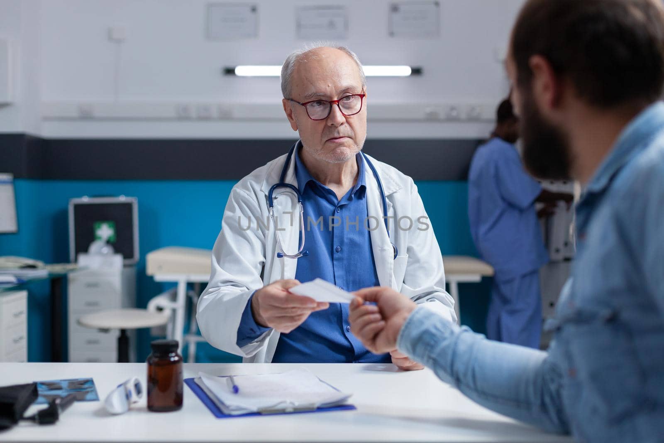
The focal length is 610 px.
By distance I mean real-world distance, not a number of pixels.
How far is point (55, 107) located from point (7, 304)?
167 cm

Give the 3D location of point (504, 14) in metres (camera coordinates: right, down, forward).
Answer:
(1.22, -1.46, 4.31)

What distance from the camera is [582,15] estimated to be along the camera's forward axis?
2.77 ft

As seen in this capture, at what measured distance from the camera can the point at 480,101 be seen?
4.31 metres

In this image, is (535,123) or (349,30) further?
(349,30)

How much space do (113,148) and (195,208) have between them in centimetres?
70

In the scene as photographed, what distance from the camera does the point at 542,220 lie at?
391 centimetres

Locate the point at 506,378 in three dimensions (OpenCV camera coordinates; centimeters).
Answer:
(29, 26, 102)

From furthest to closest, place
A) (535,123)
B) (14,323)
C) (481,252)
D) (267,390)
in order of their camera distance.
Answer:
(481,252) → (14,323) → (267,390) → (535,123)

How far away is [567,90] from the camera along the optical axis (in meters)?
0.89

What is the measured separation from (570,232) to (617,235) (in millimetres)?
3198

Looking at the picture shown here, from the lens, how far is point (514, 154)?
358cm

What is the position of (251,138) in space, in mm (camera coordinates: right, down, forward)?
(-560, -573, 4246)

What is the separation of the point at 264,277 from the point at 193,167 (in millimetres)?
2707

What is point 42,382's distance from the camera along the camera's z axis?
4.05 ft

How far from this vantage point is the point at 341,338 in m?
1.64

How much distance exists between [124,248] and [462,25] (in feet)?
9.16

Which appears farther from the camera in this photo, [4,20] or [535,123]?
[4,20]

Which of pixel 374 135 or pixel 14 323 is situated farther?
pixel 374 135

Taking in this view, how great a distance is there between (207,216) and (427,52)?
6.32 feet

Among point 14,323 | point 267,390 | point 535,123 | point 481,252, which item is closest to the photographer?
point 535,123

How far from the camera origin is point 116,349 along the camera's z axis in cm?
388

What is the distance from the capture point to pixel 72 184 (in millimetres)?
4281
